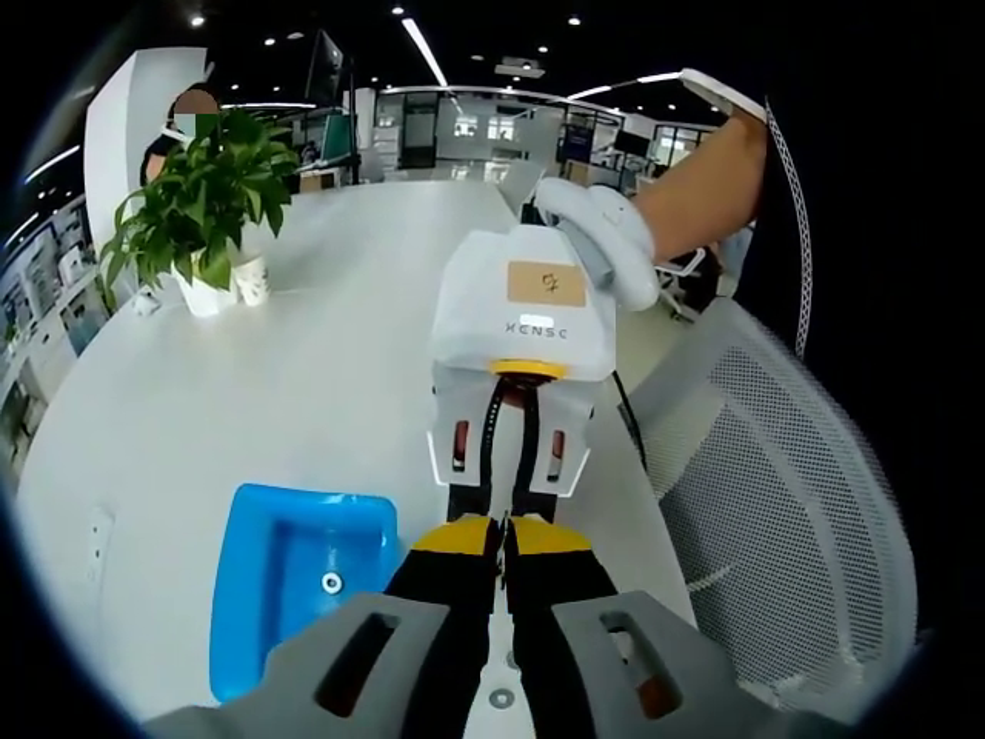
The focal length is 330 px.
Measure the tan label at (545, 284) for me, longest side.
I'd say 2.5 cm.

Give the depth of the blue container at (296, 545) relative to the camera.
Its depth is about 18.4 cm.

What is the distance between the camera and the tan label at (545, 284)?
Roughly 10.2 cm.

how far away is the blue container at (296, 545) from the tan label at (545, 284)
Close to 24.5 cm.

